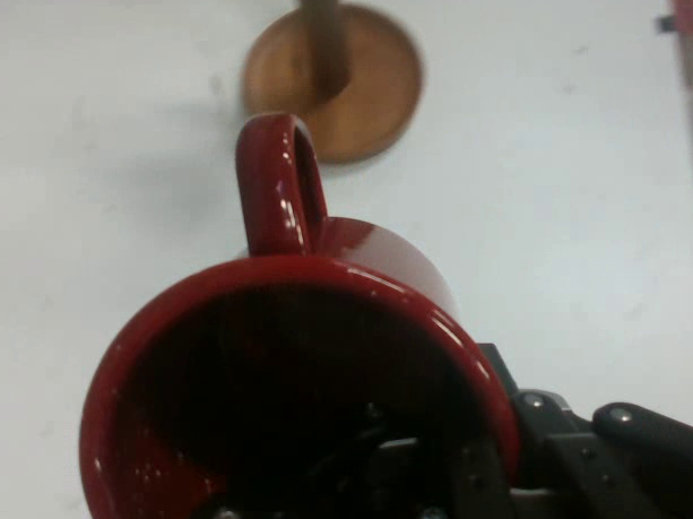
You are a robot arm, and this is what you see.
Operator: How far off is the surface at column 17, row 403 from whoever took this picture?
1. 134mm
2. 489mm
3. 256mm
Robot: 2. 489mm
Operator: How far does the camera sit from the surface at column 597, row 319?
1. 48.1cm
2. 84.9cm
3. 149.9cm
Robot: 1. 48.1cm
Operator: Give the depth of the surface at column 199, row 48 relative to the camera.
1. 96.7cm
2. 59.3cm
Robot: 2. 59.3cm
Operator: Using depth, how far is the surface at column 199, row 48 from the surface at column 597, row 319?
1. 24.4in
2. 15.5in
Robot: 2. 15.5in
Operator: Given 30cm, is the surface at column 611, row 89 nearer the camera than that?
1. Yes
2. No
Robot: 2. No
